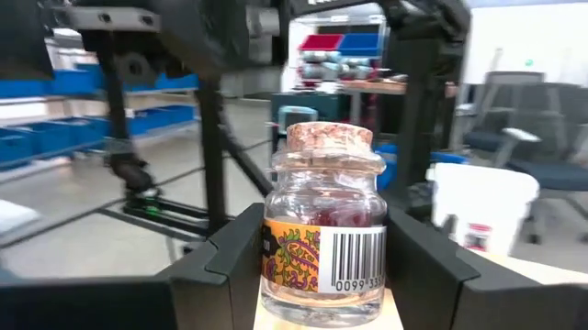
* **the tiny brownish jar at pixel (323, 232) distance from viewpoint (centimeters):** 8
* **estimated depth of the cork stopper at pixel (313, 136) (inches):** 4
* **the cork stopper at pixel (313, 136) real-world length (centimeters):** 3
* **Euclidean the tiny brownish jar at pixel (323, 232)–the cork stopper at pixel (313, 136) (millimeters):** 30
